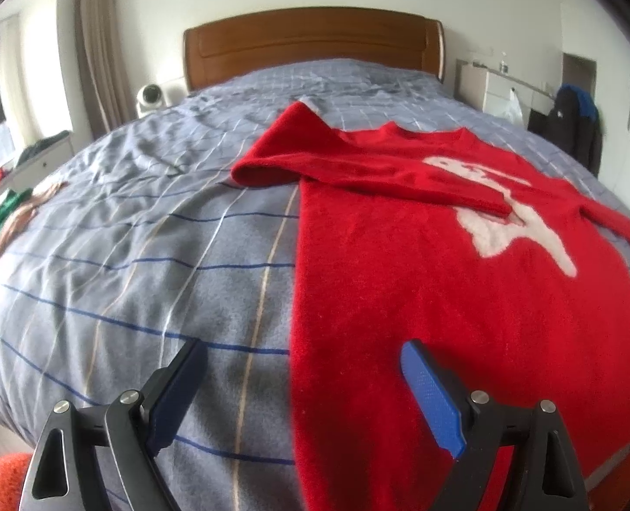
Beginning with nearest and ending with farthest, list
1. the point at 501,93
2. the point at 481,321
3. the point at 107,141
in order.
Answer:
the point at 481,321, the point at 107,141, the point at 501,93

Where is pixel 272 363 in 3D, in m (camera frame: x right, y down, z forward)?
(-0.018, 0.047, 0.110)

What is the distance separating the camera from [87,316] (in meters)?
0.12

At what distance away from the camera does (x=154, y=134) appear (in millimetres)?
512

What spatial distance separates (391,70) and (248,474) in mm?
1693

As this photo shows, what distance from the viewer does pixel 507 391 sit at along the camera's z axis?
0.09 metres

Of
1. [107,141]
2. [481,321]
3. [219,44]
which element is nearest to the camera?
[481,321]

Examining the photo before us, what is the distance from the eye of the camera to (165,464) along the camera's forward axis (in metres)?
0.08

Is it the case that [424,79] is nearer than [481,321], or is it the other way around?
[481,321]

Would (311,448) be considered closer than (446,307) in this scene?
Yes

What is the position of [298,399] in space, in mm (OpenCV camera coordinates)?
(-6, 57, 96)

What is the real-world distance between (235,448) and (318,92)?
111.2 cm

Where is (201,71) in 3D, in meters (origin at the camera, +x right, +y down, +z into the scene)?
(-0.762, -1.299, 1.428)

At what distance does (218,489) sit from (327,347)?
0.264 feet

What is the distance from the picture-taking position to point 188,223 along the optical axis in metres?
0.19

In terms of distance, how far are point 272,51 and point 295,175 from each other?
5.476 ft

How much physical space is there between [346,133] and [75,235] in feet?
1.19

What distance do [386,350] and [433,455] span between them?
0.167 feet

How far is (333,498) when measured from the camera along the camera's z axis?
0.07 m

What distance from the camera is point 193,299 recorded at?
132mm

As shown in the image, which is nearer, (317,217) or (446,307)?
(446,307)

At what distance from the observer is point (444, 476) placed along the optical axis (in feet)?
0.22

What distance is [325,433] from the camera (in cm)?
8.6
